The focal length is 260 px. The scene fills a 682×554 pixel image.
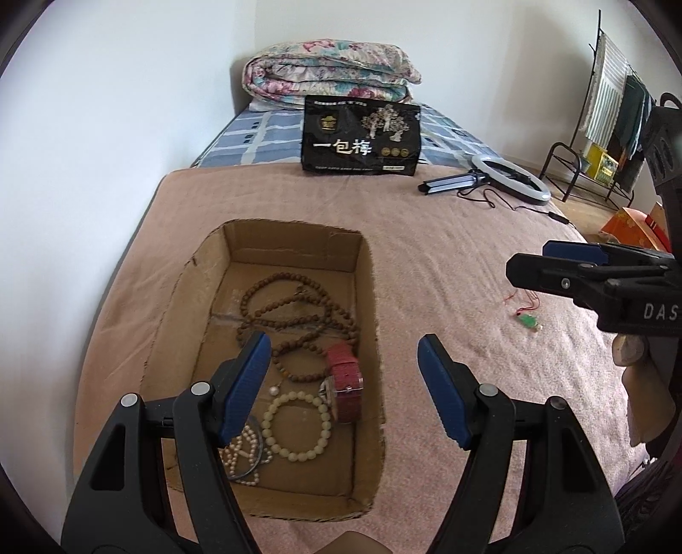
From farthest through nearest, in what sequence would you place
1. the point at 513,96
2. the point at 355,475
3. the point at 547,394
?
the point at 513,96 → the point at 547,394 → the point at 355,475

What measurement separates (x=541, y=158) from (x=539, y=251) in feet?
6.98

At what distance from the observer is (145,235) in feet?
1.09

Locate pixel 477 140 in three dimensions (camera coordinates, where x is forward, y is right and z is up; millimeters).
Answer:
(899, 564, 532)

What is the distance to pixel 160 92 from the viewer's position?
35.2cm

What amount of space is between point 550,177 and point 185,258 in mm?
2495

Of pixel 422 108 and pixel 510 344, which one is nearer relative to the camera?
pixel 510 344

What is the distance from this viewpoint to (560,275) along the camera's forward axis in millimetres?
96

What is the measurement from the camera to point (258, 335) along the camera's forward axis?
0.11m

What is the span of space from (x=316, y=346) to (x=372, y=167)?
37.4 centimetres

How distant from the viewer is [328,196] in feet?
1.43

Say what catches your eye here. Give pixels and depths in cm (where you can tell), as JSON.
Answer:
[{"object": "ring light", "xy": [511, 176]}, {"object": "clothes rack", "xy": [591, 79]}, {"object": "red watch strap", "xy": [345, 375], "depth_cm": 17.2}, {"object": "black printed bag", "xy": [362, 136], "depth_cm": 45.5}, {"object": "green pendant", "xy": [529, 321], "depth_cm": 27.9}, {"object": "open cardboard box", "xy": [366, 273], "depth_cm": 24.7}]

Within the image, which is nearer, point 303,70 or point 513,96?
point 303,70

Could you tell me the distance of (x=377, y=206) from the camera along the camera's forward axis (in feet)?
1.39

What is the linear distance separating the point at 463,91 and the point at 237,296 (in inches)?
72.63

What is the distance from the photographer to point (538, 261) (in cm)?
10.9

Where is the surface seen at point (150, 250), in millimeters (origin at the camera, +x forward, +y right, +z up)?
(315, -284, 27)

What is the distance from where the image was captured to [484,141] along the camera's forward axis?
1.60 meters
